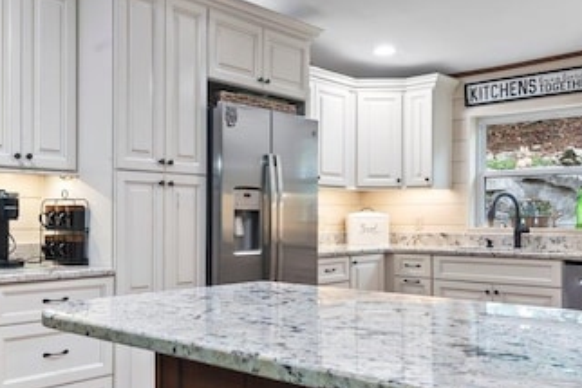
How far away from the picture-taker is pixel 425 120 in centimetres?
544

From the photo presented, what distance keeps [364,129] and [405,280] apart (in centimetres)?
131

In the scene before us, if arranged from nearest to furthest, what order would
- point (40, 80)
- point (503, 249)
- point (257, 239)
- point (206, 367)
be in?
point (206, 367)
point (40, 80)
point (257, 239)
point (503, 249)

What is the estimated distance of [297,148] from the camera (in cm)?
386

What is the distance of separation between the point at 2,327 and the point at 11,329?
0.14 feet

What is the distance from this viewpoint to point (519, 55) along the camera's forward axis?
523cm

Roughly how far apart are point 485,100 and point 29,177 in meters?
3.89

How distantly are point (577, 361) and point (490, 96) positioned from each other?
4841 millimetres

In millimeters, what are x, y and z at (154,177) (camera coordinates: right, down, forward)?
(-694, -81, 3140)

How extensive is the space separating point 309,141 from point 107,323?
2868mm

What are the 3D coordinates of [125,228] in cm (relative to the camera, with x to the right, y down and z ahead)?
(-81, 17, 300)

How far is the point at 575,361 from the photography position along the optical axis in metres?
1.00

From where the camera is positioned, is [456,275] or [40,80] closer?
[40,80]

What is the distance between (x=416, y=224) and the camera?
583 centimetres

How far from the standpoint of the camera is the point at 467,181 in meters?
5.64

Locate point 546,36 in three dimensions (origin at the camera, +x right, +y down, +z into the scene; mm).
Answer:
(1786, -1106, 4767)

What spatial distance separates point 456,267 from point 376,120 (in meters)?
1.40

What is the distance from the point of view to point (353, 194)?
19.4ft

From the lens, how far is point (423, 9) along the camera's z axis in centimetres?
419

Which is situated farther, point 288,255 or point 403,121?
point 403,121

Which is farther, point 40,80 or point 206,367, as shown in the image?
point 40,80

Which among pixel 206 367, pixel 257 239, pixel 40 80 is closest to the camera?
pixel 206 367

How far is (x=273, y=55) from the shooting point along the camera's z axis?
12.8 ft
